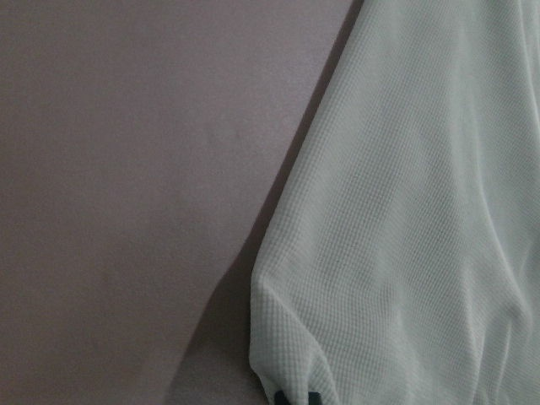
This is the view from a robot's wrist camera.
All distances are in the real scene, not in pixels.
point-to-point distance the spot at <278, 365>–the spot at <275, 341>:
0.9 centimetres
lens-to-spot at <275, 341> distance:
15.2 centimetres
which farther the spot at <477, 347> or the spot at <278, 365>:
the spot at <477, 347>
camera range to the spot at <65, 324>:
13.0 centimetres
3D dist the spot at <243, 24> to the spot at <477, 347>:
23.7 centimetres
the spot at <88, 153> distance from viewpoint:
13.7 centimetres
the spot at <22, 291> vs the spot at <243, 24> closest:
the spot at <22, 291>
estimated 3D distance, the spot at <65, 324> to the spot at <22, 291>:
1.7 centimetres
